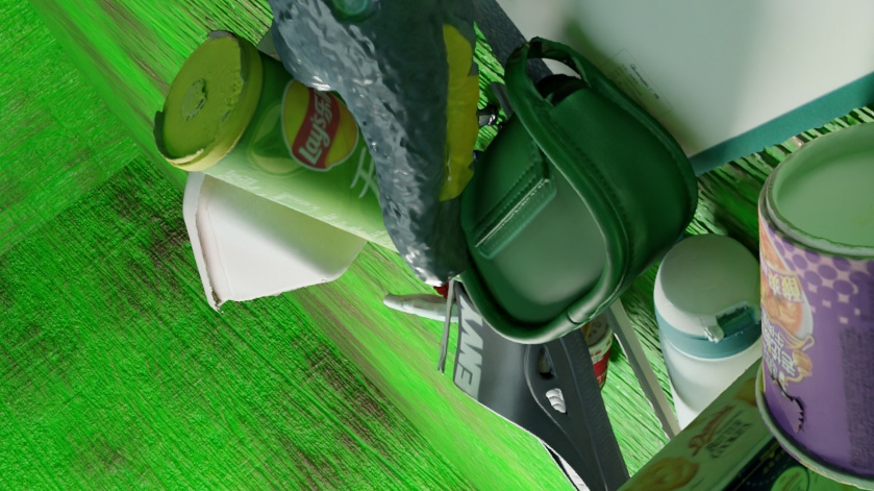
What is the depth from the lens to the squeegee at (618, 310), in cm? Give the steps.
Opposite edges: (494, 84), (677, 433)
Actual size across the view ≈ 27.0 cm
Apparent size = √((677 − 494)² + (433 − 84)²) = 394 px
Focal length ≈ 960 px
Depth = focal length × actual size / apparent size = 960 × 27.0 / 394 = 65.8 cm
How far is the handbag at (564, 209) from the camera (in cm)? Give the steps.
Opposite edges: (647, 112), (473, 303)
Actual size across the view ≈ 12.7 cm
Apparent size = √((647 − 473)² + (303 − 112)²) = 258 px
Depth = focal length × actual size / apparent size = 960 × 12.7 / 258 = 47.3 cm
